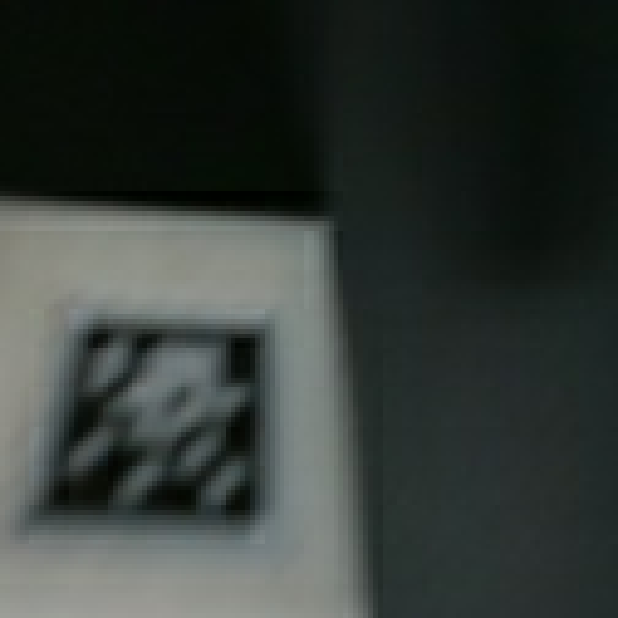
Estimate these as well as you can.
how far away is the spot at column 551, row 409 from the camera in this shot
(in mm) Digits only.
=> 121
Depth to the spot at column 546, row 375, please. (in mm) Digits only.
=> 119
Give the depth of the spot at column 605, row 159 relative to the camera. (in mm) Digits only.
=> 112
How much distance lies between the spot at column 380, row 282 and the spot at column 551, row 409, point to point (mm)? Digits only.
=> 30
Depth estimate for the spot at column 115, row 90, please. (in mm) Digits only.
=> 106
Straight-line distance, the spot at column 115, row 90 to the spot at column 438, row 546 (mm)? Digits only.
=> 64
